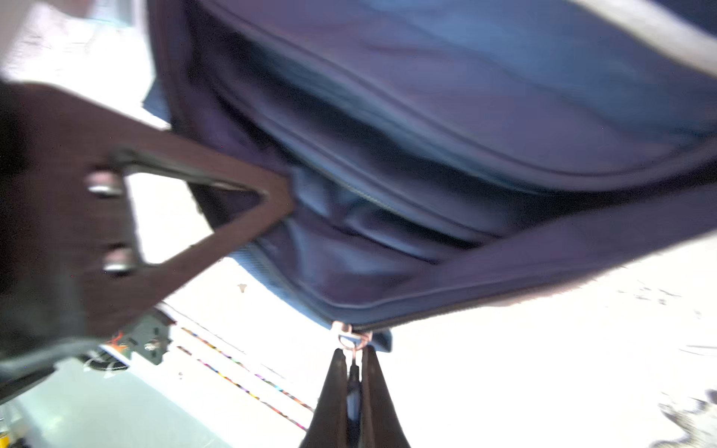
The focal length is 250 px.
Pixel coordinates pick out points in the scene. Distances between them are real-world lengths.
What distance is there between pixel column 158, row 297 and pixel column 151, row 413?
Somewhere around 43.4 cm.

What distance is there between pixel column 142, row 283 and pixel column 127, row 196?
Somewhere around 2.5 cm.

What distance is there between pixel column 277, row 305 and pixel column 387, row 369?
Somewhere around 12.3 cm.

how far away is pixel column 387, row 369 from the camera in this shot
Its depth is about 23.7 cm.

whether pixel column 424, row 333 is farther from the viewer than pixel column 127, row 196
yes

Camera-to-pixel column 158, row 297 range?
Somewhere near 7.5 cm.

